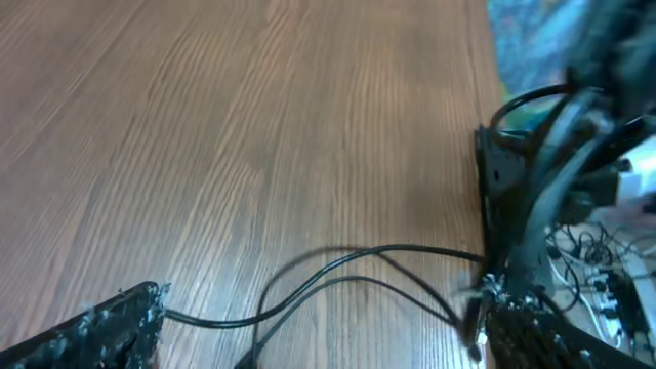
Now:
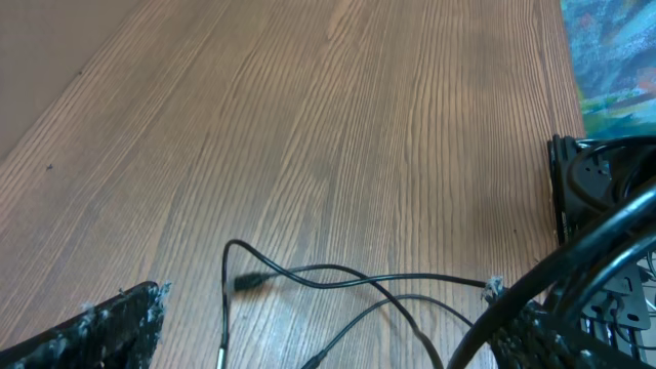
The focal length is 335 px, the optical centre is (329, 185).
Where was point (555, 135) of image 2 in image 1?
[481, 126]
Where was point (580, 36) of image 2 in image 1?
[504, 36]
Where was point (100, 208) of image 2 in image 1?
[0, 200]
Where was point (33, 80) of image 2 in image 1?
out of view
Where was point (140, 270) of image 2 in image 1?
[52, 267]
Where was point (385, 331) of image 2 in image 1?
[322, 317]
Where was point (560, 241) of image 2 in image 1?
[483, 222]
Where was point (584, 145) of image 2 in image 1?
[506, 134]
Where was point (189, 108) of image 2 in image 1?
[111, 90]
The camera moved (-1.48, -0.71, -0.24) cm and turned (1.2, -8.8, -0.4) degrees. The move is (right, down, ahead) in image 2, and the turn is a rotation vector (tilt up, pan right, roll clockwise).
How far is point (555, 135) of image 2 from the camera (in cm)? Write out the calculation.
In image 1: (481, 126)
Lens distortion: small
Corrected for the turn = (481, 126) rotated by (-1.2, 8.8, 0.4) degrees = (548, 130)
Parallax in x = 548 − 555 = -7 px, too small to triangulate
Depth by eye ≈ 47.1 cm
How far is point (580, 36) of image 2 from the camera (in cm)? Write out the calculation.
In image 1: (504, 36)
Lens distortion: small
Corrected for the turn = (504, 36) rotated by (-1.2, 8.8, 0.4) degrees = (575, 31)
Parallax in x = 575 − 580 = -5 px, too small to triangulate
Depth by eye ≈ 74.8 cm
